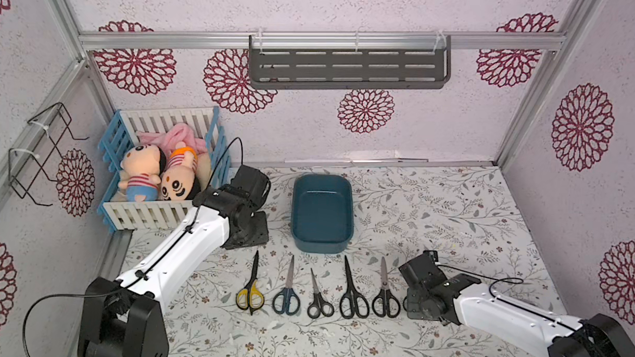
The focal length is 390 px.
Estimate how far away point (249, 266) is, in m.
1.008
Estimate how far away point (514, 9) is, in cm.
93.2
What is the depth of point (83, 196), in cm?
101.1
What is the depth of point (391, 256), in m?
1.024
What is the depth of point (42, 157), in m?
0.802
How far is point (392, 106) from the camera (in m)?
1.156
